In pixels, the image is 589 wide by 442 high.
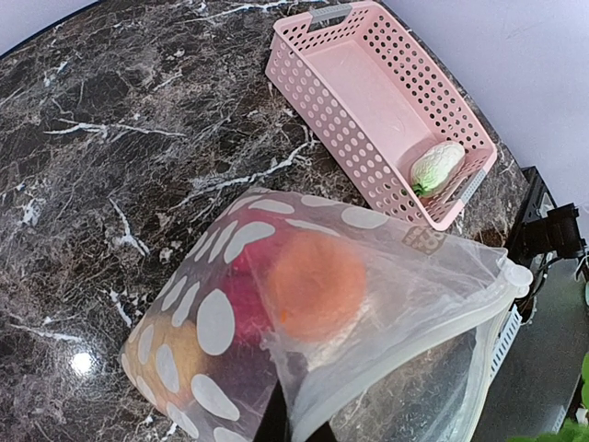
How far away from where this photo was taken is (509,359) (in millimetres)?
406

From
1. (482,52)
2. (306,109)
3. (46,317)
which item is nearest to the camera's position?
(46,317)

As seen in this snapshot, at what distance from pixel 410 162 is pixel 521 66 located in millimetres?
377

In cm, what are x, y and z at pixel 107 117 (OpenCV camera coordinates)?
(-20.3, -11.9, 30.5)

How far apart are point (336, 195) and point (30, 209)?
34.8 cm

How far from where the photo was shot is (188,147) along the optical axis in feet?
1.074

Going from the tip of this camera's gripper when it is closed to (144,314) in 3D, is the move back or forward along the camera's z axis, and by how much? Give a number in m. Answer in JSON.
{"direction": "forward", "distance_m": 0.181}

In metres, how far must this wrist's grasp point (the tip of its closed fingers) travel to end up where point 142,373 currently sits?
0.183

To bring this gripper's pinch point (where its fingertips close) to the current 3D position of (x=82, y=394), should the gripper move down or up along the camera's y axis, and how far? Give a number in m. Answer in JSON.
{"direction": "down", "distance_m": 0.114}

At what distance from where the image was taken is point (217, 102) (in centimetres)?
35.2

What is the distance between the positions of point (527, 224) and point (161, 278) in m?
0.592

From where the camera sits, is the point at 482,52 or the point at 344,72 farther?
the point at 482,52

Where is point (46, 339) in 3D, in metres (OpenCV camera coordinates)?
(-0.237, 0.115, 0.234)

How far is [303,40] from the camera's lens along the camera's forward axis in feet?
1.194

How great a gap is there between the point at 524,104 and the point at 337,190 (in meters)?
0.509

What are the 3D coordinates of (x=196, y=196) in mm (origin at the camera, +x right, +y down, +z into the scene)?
(-93, -27, 318)

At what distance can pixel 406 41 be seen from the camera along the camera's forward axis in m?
0.387

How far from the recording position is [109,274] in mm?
272

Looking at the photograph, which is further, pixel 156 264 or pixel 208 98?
pixel 208 98

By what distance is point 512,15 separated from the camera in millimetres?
402

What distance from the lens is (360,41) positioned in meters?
0.444

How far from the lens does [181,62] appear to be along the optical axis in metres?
0.350

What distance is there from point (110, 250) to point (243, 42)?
1.040 feet

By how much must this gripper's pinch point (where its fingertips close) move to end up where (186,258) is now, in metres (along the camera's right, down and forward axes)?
(-0.098, -0.020, 0.198)

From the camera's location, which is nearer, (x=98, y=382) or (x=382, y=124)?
(x=98, y=382)

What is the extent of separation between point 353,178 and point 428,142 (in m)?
0.169

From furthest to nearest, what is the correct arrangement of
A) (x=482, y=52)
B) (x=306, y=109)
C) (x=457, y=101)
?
1. (x=482, y=52)
2. (x=457, y=101)
3. (x=306, y=109)
